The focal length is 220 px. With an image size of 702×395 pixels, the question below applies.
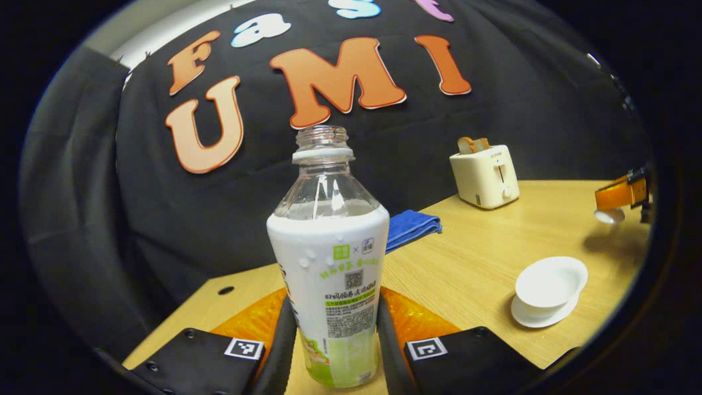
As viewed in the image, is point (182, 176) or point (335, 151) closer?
point (335, 151)

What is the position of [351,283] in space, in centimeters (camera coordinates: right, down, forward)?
(0.1, 4.4, 8.9)

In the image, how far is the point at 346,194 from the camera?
0.094 m

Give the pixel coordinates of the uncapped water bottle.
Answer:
[331, 251]

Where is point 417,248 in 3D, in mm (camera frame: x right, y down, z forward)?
(140, 120, 416)

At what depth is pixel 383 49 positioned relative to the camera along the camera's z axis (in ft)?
1.711

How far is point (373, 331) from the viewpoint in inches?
4.45

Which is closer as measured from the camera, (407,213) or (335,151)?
(335,151)

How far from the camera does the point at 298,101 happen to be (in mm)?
515

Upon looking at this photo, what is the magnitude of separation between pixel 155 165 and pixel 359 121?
694 millimetres

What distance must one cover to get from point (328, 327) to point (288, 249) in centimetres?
5.7

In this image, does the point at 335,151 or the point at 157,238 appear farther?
the point at 157,238

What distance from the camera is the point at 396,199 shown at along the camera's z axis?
63.0 cm

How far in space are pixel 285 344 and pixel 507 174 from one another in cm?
57.0

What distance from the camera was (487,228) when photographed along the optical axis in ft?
1.260

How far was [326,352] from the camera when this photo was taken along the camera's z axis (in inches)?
4.03

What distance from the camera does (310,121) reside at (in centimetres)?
53.1
